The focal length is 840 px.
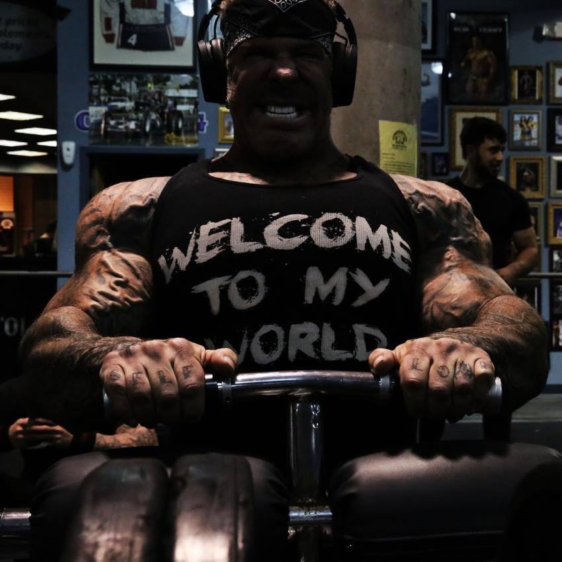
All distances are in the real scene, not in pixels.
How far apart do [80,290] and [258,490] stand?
2.31ft

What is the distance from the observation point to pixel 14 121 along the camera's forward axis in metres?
4.95

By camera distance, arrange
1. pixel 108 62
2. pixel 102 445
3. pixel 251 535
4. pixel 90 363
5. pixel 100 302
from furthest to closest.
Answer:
pixel 108 62
pixel 102 445
pixel 100 302
pixel 90 363
pixel 251 535

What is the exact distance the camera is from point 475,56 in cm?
511

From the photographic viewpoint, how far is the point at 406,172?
2430 mm

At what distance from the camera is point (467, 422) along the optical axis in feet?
14.0

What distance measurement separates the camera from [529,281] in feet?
14.9

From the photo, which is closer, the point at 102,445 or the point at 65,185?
the point at 102,445

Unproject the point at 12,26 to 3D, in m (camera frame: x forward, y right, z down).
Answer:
(4.65, -1.48, -1.41)

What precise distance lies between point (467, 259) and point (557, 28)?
4175mm

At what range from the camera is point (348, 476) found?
962 mm

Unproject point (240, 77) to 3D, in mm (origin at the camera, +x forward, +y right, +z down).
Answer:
(1585, -77, -385)

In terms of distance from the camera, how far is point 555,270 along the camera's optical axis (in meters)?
5.25

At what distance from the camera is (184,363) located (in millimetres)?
995

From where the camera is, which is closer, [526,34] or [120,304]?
[120,304]

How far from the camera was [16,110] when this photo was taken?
4.88m

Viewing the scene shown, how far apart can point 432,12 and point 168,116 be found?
1.77 metres

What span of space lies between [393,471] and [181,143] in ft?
12.7

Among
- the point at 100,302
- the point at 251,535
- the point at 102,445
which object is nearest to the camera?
the point at 251,535

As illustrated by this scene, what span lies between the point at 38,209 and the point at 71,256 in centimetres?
50

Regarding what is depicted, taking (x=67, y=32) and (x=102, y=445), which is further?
(x=67, y=32)

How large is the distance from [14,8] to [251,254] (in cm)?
377

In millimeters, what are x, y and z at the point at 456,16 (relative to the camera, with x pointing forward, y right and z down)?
(5137, 1073, -1614)
